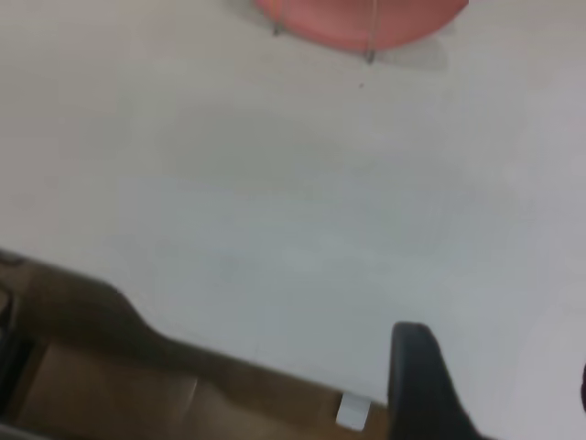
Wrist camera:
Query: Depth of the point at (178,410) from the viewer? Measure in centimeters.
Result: About 115.3 cm.
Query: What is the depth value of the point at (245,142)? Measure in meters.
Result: About 0.446 m.
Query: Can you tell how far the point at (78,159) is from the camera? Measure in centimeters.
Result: About 43.3 cm.
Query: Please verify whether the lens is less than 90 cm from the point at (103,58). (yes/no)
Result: Yes.
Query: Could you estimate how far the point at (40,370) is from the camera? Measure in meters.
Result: About 1.165 m.
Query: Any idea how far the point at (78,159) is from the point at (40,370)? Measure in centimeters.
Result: About 88.5 cm.
